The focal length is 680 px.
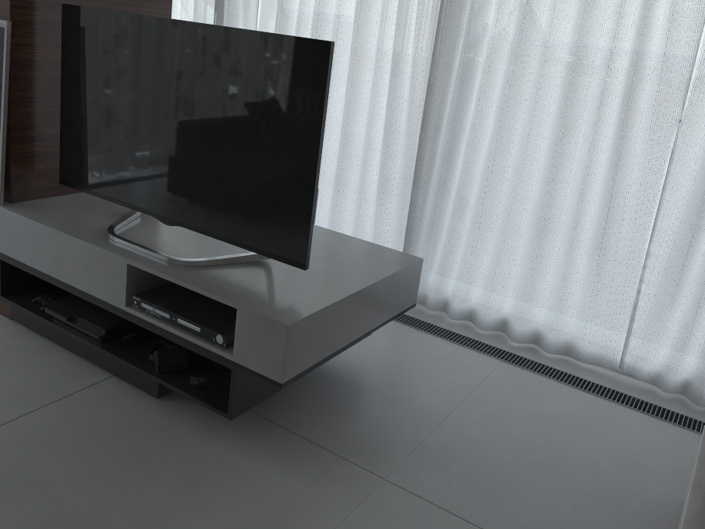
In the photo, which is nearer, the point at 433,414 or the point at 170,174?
the point at 170,174

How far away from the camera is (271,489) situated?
6.77ft

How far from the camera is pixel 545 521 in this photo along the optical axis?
2.10 metres

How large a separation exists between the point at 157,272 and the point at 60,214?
0.68m

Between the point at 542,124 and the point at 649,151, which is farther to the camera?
the point at 542,124

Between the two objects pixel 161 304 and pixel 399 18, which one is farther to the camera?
pixel 399 18

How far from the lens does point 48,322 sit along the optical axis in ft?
8.46

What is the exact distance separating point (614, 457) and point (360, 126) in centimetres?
194

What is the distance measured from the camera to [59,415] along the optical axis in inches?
88.9

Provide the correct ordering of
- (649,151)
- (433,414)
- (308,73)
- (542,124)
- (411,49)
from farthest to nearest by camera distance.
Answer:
(411,49) > (542,124) > (649,151) > (433,414) > (308,73)

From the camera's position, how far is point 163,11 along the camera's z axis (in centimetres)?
299

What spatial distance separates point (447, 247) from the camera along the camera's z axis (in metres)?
3.32

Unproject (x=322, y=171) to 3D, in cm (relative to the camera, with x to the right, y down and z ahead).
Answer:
(-16, -51, 365)

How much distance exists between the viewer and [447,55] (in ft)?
10.2

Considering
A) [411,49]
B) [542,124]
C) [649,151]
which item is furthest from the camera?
[411,49]

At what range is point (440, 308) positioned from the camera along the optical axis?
11.3 feet

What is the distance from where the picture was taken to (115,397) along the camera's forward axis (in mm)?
2394

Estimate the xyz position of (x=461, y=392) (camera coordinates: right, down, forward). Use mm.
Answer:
(431, 503, 2749)

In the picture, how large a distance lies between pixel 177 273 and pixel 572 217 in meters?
1.73

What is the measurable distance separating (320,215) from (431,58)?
3.52 ft

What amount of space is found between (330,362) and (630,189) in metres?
1.44

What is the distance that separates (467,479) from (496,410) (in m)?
0.47

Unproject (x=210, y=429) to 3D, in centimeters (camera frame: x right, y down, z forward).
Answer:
(-47, 54, 230)
